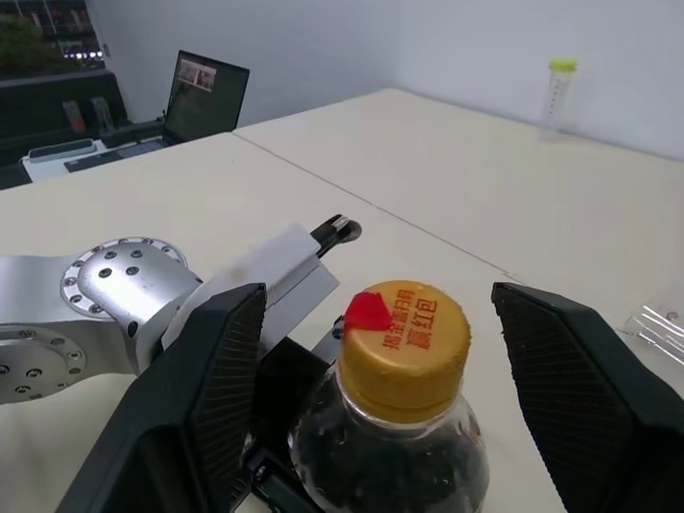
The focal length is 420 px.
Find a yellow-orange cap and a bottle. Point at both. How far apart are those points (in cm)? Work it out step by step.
Yellow-orange cap: at (400, 371), depth ≈ 8.2 cm
Bottle: at (386, 438), depth ≈ 10.0 cm
Gap across the image ≈ 2.1 cm
Depth gap = 10.0 − 8.2 = 1.8 cm
Distance = √(gap across the image² + depth gap²) = √(2.1² + 1.8²) = 2.8 cm
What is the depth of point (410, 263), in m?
0.378
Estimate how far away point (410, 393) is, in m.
0.085
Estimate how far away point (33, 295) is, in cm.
17.7
